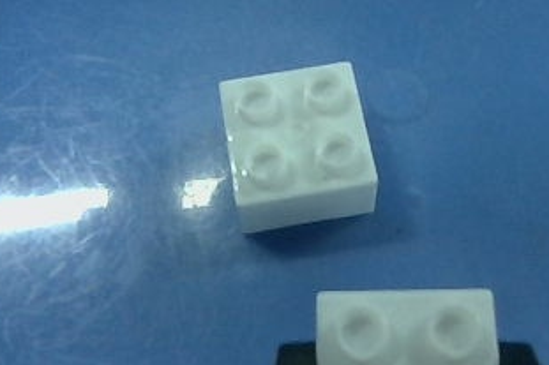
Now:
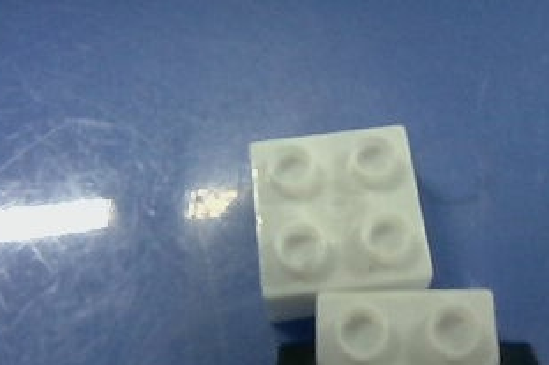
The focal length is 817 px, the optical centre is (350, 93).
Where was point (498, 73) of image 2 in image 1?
[440, 15]
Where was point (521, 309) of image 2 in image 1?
[452, 208]
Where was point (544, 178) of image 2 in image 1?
[476, 103]
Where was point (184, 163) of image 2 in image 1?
[167, 91]
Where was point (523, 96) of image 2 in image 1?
[460, 34]
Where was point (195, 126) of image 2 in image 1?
[177, 60]
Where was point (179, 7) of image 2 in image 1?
out of view
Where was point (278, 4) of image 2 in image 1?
out of view
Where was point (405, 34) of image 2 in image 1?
out of view
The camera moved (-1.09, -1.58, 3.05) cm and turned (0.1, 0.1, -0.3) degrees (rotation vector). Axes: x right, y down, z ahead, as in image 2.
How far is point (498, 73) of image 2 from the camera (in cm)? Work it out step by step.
Same point in image 1: (440, 15)
Lens distortion: small
Without the rotation = (440, 15) rotated by (-0.1, -0.1, 0.3) degrees = (439, 17)
Parallax in x = 439 − 498 = -59 px
Pixels from centre = 439 − 350 = 89 px
Depth = (focal length × move right − pixels from centre × move ahead) / parallax = (817 × (-1.09) − 89 × 3.05) / (-59) = (-890.53 − 271.45) / (-59) = -1161.98 / (-59) = 19.7 cm
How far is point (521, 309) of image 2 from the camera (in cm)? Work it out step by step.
Same point in image 1: (452, 208)
Lens distortion: small
Without the rotation = (452, 208) rotated by (-0.1, -0.1, 0.3) degrees = (450, 210)
Parallax in y = 210 − 309 = -99 px
Pixels from centre = 210 − 93 = 117 px
Depth = (focal length × move down − pixels from centre × move ahead) / parallax = (817 × (-1.58) − 117 × 3.05) / (-99) = (-1290.86 − 356.85) / (-99) = -1647.71 / (-99) = 16.6 cm
